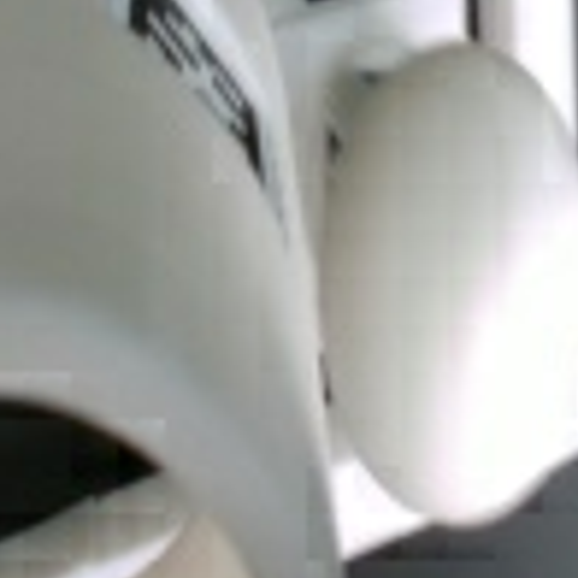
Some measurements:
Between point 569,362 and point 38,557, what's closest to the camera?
Point 569,362
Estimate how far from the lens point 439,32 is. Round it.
Approximately 10 inches
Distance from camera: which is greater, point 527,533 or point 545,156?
Point 527,533
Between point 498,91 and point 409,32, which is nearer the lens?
Point 498,91
